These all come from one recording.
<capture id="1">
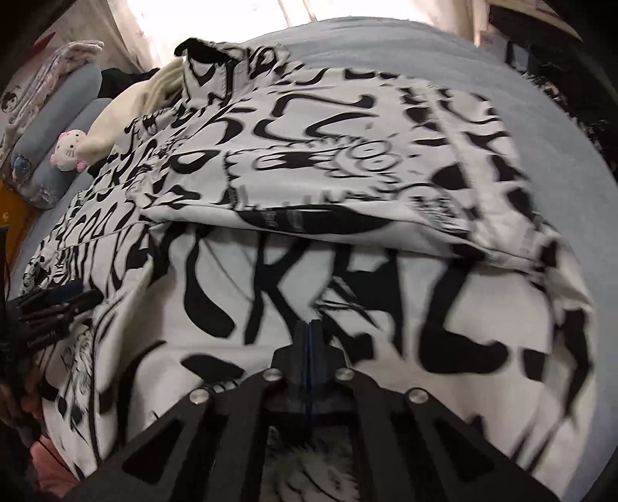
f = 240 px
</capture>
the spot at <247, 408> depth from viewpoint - 61 mm
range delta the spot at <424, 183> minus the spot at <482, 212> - 24 mm
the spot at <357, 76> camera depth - 247 mm
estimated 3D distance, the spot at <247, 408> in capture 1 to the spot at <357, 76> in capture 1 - 366 mm
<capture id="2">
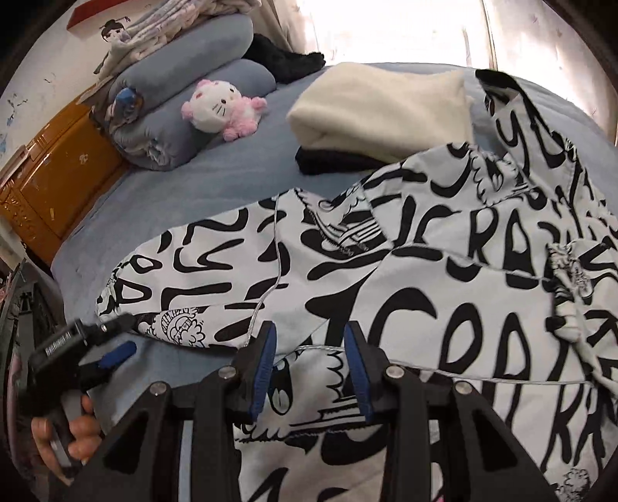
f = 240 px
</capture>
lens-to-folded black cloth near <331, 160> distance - 321 mm
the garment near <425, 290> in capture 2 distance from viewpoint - 175 mm
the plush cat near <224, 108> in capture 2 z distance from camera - 475 mm
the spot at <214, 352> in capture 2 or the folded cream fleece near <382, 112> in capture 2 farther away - the folded cream fleece near <382, 112> in capture 2
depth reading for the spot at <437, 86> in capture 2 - 246 mm
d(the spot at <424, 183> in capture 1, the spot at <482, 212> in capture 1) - 41 mm
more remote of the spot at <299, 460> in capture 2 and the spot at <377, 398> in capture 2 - the spot at <299, 460> in capture 2
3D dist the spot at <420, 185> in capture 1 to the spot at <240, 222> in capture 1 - 110 mm
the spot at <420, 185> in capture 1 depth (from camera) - 129 mm
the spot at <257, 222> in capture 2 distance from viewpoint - 285 mm
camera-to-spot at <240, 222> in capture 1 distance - 125 mm
